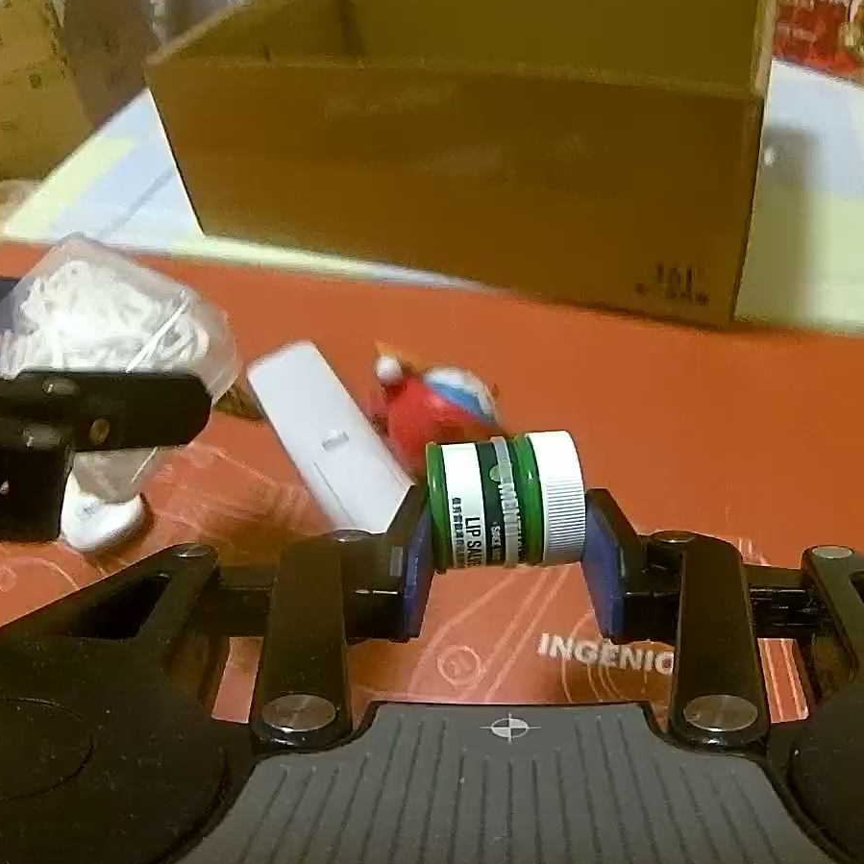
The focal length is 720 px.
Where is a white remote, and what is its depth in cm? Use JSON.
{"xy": [329, 448], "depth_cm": 29.4}
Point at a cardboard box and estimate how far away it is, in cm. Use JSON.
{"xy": [463, 150], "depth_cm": 32.4}
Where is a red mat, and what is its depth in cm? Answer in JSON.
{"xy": [848, 438], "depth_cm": 29.5}
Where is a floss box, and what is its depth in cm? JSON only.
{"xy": [98, 318], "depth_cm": 16.1}
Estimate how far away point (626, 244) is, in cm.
33.1
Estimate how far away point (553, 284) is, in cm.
36.6
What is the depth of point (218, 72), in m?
0.336
